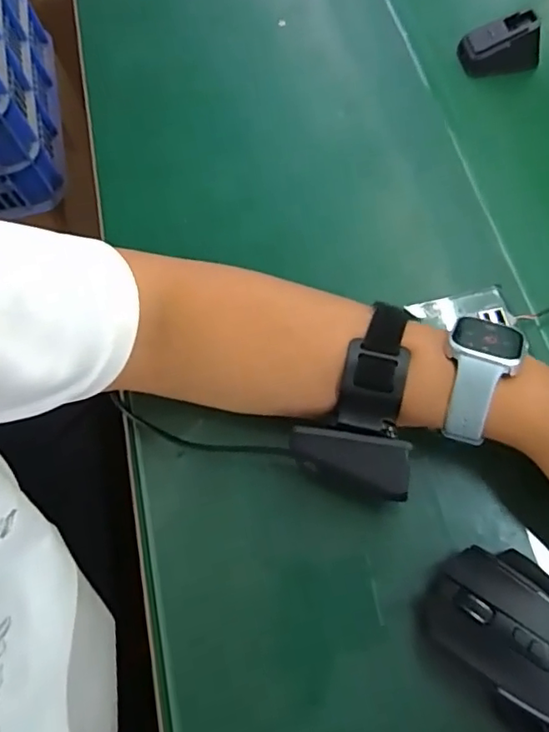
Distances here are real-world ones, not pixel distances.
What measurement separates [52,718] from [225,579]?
0.405ft

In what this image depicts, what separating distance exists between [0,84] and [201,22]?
33.2 centimetres

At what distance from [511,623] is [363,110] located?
40.0 centimetres

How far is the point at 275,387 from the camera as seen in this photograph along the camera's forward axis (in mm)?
345

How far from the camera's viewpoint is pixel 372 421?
0.326m

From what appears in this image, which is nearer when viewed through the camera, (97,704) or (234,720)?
(234,720)

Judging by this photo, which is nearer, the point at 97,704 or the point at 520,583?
the point at 520,583

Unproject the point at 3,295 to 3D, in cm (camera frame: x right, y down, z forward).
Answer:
(-11.6, -3.3, 25.5)

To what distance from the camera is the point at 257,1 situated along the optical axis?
1.701 ft

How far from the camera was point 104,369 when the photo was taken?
31.1 centimetres

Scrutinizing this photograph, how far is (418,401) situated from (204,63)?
380 millimetres

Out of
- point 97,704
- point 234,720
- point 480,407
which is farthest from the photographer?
point 97,704

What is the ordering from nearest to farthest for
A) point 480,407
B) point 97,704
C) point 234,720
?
point 480,407
point 234,720
point 97,704

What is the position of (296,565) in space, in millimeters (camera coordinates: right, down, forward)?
(18, 132, 406)

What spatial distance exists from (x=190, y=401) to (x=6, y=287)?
0.148 m

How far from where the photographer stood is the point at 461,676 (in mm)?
328

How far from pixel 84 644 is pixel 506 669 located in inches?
11.15

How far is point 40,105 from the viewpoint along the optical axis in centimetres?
84.7

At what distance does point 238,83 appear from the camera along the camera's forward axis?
19.52 inches

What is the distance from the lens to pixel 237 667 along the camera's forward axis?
39.7 centimetres

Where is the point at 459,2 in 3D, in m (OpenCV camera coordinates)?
(0.194, -0.381, 0.542)

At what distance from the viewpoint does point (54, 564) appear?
0.390m
